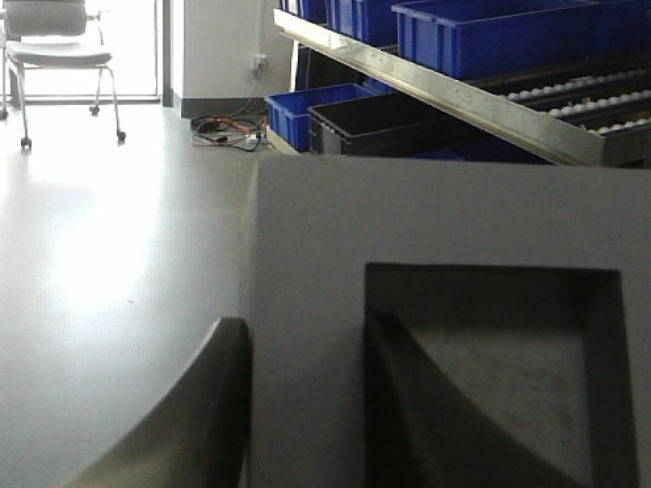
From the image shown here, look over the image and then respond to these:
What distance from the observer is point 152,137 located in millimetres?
3366

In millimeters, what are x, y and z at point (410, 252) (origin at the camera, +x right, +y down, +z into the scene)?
(16, 2, 121)

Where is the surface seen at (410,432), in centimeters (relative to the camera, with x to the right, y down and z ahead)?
(1.1, 2.4, 8.5)

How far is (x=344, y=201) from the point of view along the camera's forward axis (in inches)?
4.74

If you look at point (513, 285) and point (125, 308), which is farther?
point (125, 308)

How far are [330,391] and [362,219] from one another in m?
0.031

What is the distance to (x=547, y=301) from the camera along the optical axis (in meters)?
0.136

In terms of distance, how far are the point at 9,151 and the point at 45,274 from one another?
1.206m

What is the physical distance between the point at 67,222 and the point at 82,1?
5.055 feet

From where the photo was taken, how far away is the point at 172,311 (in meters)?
1.988

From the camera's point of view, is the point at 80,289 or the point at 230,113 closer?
the point at 80,289

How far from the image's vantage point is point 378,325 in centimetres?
11.3

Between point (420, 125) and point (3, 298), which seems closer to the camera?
point (3, 298)

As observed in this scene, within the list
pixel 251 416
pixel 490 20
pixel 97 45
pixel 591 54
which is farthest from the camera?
pixel 97 45

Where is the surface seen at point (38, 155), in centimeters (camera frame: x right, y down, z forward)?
(-135.0, -41.7, 300.4)

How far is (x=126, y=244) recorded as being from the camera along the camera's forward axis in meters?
2.331

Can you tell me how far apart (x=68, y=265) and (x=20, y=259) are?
16.5 centimetres

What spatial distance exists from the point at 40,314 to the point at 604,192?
6.556 feet

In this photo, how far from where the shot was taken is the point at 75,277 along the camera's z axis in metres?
2.095

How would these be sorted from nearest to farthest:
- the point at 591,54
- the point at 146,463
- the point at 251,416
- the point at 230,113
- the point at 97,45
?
the point at 146,463
the point at 251,416
the point at 591,54
the point at 97,45
the point at 230,113

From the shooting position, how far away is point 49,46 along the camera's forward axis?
3.252m

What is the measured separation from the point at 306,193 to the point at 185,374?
0.041 m

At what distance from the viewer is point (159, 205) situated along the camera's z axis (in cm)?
264.4
